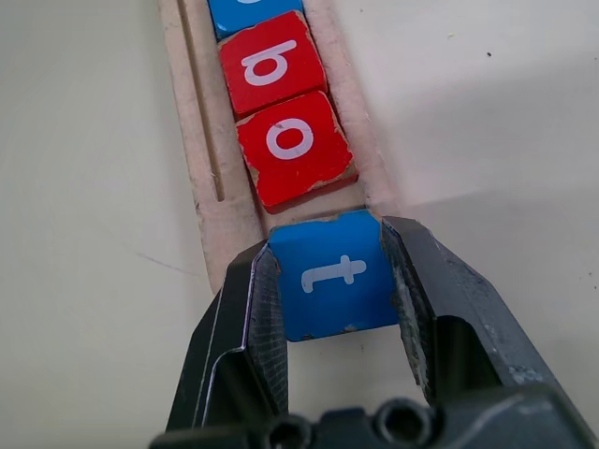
From where the camera sits, does point <357, 255> lie nearer than point <203, 104>?
Answer:
yes
dist point <203, 104> to point <119, 264>?
Answer:
about 63mm
Of point <178, 21> and point <347, 144>, which lies nearer to the camera?
Answer:
point <347, 144>
